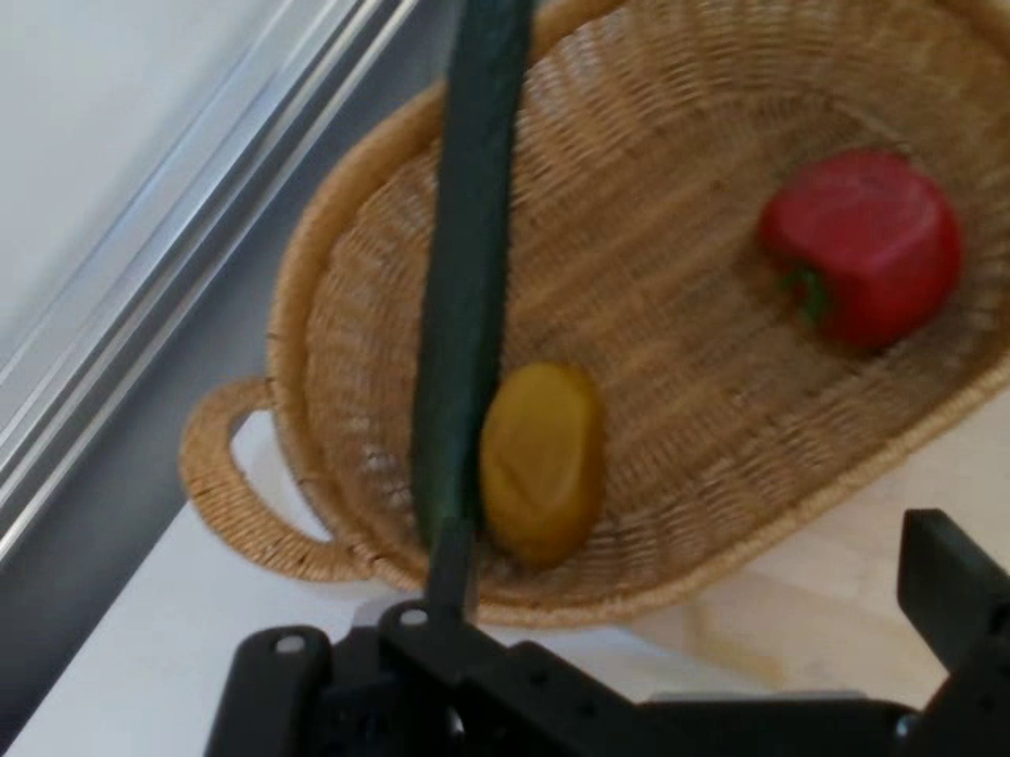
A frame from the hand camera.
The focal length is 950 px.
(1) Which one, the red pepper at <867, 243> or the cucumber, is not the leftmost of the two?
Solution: the red pepper
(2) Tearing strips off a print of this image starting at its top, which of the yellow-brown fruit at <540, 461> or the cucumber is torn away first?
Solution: the cucumber
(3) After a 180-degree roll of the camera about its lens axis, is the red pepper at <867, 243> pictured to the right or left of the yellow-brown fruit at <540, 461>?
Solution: left
